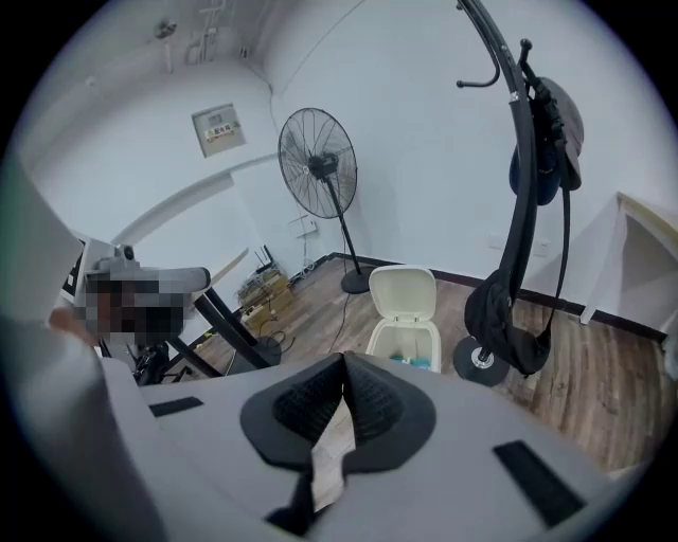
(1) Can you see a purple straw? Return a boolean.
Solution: False
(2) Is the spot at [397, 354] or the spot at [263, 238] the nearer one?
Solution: spot at [397, 354]
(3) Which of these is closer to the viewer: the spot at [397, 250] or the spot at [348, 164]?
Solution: spot at [348, 164]
